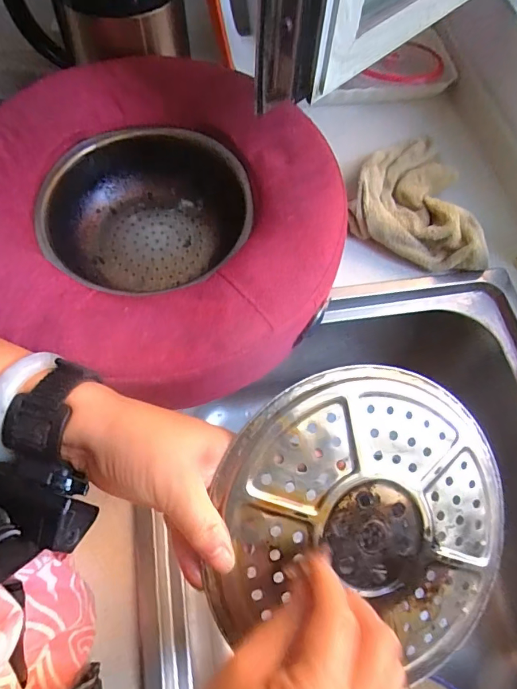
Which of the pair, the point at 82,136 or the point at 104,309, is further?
the point at 82,136

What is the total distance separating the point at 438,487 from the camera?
0.297 meters

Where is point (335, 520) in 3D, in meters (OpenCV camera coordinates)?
(0.047, 0.107, 0.276)

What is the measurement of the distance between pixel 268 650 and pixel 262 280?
0.288 meters

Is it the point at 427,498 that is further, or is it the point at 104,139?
the point at 104,139

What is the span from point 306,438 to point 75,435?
0.133 m

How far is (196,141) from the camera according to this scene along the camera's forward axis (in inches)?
20.66

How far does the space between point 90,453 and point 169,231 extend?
0.340m

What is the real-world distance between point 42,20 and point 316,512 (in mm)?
746

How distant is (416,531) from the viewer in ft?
0.958

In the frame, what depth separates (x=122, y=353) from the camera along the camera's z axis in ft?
1.224

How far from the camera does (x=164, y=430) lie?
0.256 meters

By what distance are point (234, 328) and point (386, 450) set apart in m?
0.167

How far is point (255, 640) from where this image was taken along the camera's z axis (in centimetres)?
22.5

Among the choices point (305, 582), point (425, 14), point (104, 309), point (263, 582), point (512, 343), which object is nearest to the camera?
point (305, 582)

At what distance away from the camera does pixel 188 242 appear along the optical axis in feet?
1.744

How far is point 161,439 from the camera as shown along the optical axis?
9.93 inches

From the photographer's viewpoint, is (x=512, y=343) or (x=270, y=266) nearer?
(x=270, y=266)

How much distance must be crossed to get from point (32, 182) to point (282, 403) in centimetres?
35.8

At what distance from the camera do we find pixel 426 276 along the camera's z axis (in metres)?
0.548

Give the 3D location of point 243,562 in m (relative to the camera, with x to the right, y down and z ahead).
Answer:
(-0.009, 0.127, 0.266)

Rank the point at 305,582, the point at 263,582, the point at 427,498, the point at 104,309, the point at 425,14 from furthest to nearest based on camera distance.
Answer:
1. the point at 425,14
2. the point at 104,309
3. the point at 427,498
4. the point at 263,582
5. the point at 305,582

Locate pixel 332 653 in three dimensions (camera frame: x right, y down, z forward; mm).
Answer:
(33, 138, 203)
